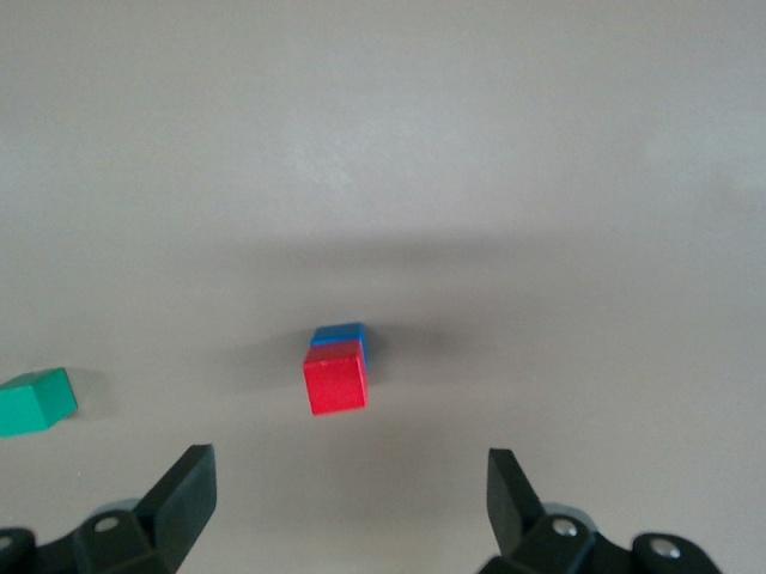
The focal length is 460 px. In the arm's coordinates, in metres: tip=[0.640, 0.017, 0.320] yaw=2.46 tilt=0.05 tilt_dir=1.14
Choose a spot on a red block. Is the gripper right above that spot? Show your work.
Red block: at (333, 367)
Where the gripper would land: (368, 295)
Error right in the picture ≈ -0.029 m
Error up in the picture ≈ -0.045 m
Picture right, in the arm's axes = (cos(yaw), sin(yaw)) = (cos(2.46), sin(2.46)) = (-0.777, 0.630)
Picture up, in the arm's axes = (-sin(yaw), cos(yaw)) = (-0.630, -0.777)
Move = error right × picture right + error up × picture up = -0.029 × (-0.777, 0.630) + (-0.045) × (-0.630, -0.777) = (0.051, 0.017) m
Goal = tip + move = (0.640, 0.017) + (0.051, 0.017) = (0.691, 0.034) m
Length of the move = √(0.051² + 0.017²) = 0.054 m
Lined up (within 0.02 m)? 0.054 ≥ 0.02, so no
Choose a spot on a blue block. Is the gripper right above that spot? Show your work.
Blue block: at (350, 331)
Where the gripper would land: (368, 295)
Error right in the picture ≈ -0.018 m
Error up in the picture ≈ -0.033 m
Picture right, in the arm's axes = (cos(yaw), sin(yaw)) = (cos(2.46), sin(2.46)) = (-0.777, 0.630)
Picture up, in the arm's axes = (-sin(yaw), cos(yaw)) = (-0.630, -0.777)
Move = error right × picture right + error up × picture up = -0.018 × (-0.777, 0.630) + (-0.033) × (-0.630, -0.777) = (0.035, 0.014) m
Goal = tip + move = (0.640, 0.017) + (0.035, 0.014) = (0.675, 0.031) m
Length of the move = √(0.035² + 0.014²) = 0.038 m
Lined up (within 0.02 m)? 0.038 ≥ 0.02, so no
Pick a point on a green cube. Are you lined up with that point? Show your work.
Green cube: at (36, 400)
Where the gripper would land: (368, 295)
Error right in the picture ≈ -0.324 m
Error up in the picture ≈ -0.091 m
Picture right, in the arm's axes = (cos(yaw), sin(yaw)) = (cos(2.46), sin(2.46)) = (-0.777, 0.630)
Picture up, in the arm's axes = (-sin(yaw), cos(yaw)) = (-0.630, -0.777)
Move = error right × picture right + error up × picture up = -0.324 × (-0.777, 0.630) + (-0.091) × (-0.630, -0.777) = (0.309, -0.133) m
Goal = tip + move = (0.640, 0.017) + (0.309, -0.133) = (0.949, -0.116) m
Length of the move = √(0.309² + (-0.133)²) = 0.336 m
Lined up (within 0.02 m)? 0.336 ≥ 0.02, so no
